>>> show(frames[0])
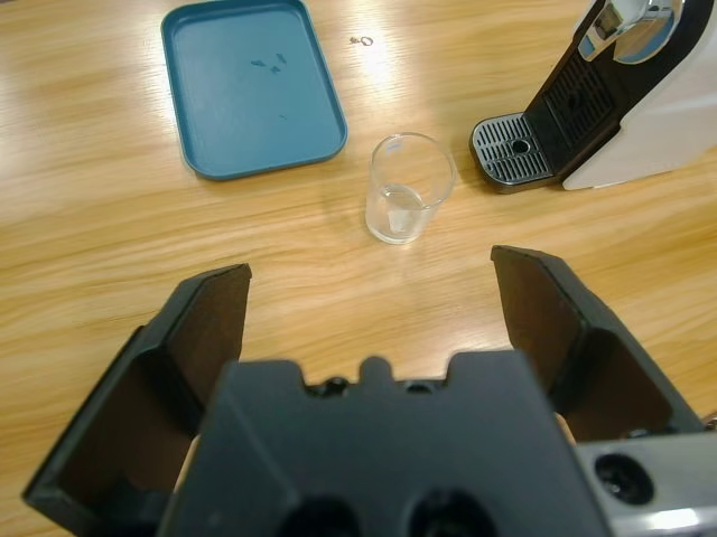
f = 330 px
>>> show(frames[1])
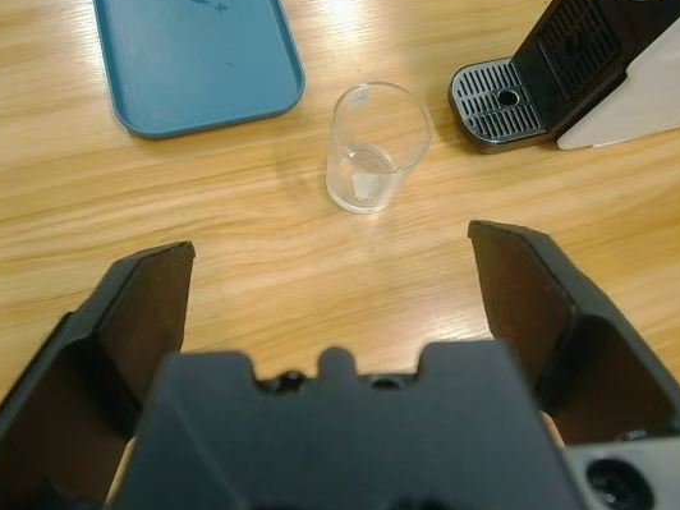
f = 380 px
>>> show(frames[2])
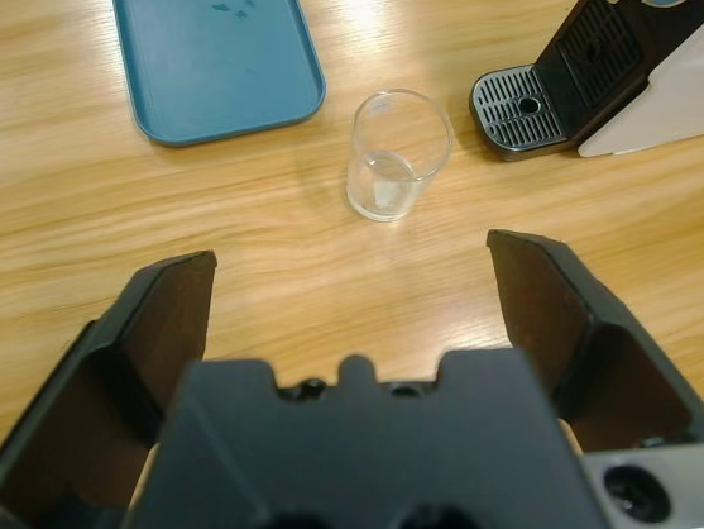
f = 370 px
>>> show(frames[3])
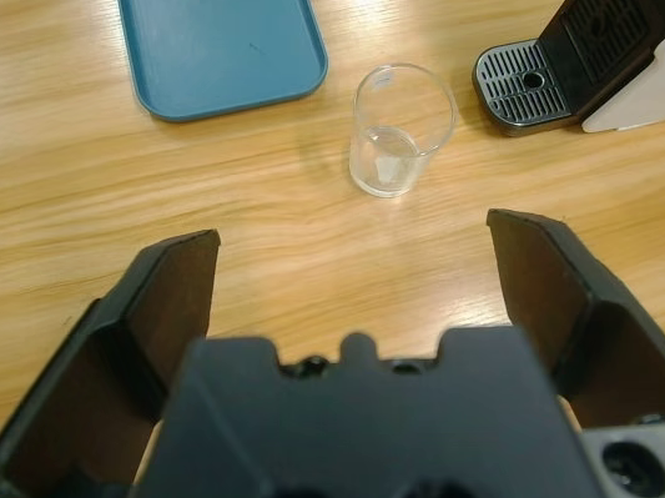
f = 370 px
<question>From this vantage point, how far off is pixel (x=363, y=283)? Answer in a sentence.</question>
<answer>Pixel (x=363, y=283) sits about 30.8 cm away.</answer>
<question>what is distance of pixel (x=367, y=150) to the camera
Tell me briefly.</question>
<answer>27.2 cm or so.</answer>
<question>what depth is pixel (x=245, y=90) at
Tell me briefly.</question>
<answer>34.2 cm or so.</answer>
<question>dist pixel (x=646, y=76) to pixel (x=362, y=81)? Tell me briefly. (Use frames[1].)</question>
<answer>Looks like 22.4 cm.</answer>
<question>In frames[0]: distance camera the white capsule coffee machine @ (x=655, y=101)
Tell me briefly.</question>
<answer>Maybe 24.4 cm.</answer>
